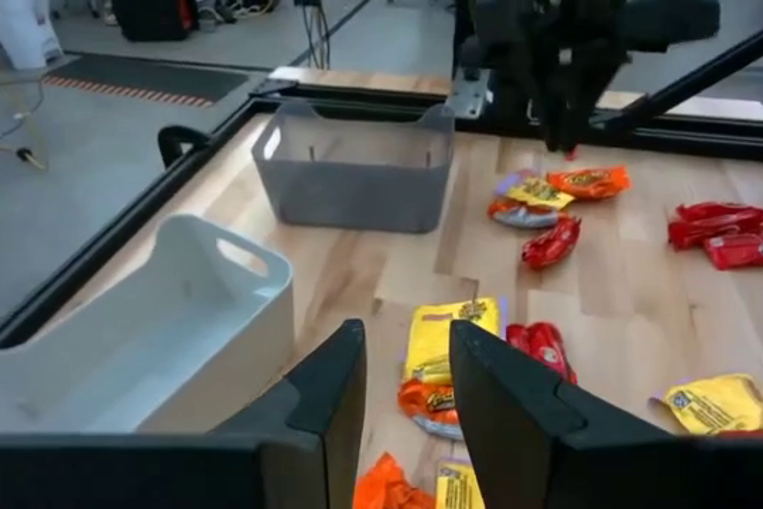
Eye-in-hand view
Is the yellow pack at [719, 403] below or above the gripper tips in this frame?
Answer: below
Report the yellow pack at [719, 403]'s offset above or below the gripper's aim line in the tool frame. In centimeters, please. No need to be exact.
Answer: down by 14
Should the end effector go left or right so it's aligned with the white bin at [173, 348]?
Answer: left
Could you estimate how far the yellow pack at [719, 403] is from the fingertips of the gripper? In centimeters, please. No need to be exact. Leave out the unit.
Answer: 30
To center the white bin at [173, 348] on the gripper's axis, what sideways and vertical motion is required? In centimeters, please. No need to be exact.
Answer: left by 17 / down by 14
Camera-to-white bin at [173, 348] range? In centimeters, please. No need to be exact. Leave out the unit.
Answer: 37
